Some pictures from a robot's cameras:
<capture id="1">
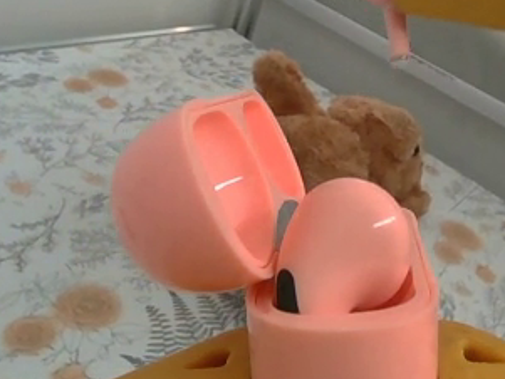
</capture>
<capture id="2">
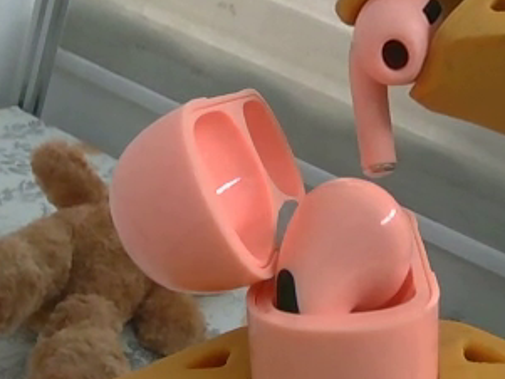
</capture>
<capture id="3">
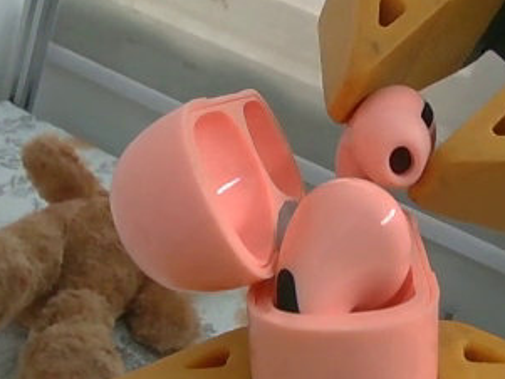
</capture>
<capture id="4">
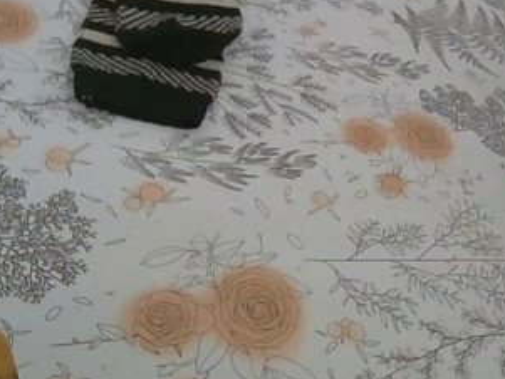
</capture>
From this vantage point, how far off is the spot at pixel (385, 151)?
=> 39.8 cm.
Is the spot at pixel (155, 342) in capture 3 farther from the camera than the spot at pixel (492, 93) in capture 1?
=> No.
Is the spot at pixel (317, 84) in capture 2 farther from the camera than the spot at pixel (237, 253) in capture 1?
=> Yes.
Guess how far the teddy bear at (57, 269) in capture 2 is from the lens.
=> 48.7 cm.
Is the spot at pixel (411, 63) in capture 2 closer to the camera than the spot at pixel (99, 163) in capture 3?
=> Yes.
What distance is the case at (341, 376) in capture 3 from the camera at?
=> 6.7 cm.
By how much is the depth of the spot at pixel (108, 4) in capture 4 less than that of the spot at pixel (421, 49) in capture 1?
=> 46.6 cm.
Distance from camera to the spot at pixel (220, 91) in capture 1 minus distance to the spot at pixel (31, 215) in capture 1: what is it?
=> 25.2 cm.
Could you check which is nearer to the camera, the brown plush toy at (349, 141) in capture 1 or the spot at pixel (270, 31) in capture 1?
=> The brown plush toy at (349, 141) in capture 1.
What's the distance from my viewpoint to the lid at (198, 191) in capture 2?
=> 7.2 cm.
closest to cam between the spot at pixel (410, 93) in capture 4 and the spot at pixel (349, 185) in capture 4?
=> The spot at pixel (349, 185) in capture 4.
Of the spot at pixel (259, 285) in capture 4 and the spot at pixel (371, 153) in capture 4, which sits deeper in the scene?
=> The spot at pixel (371, 153) in capture 4.
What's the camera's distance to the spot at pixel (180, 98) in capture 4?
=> 37.5 cm.
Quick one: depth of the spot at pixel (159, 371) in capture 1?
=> 8.4 cm.
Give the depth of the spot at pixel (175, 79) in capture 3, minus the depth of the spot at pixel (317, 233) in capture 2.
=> 85.5 cm.
